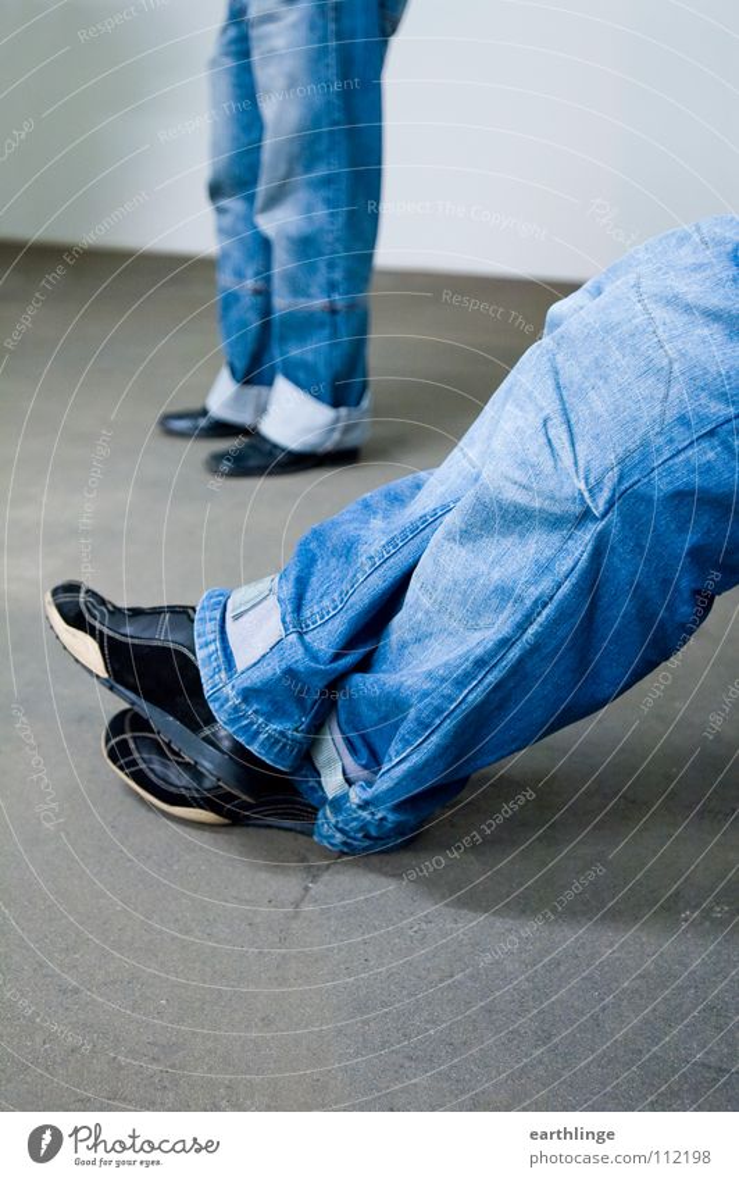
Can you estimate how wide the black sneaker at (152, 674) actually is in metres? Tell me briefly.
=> The estimated width of the black sneaker at (152, 674) is 0.09 meters.
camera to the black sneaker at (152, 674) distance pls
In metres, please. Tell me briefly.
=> Looking through the camera, the black sneaker at (152, 674) is about 1.86 meters away.
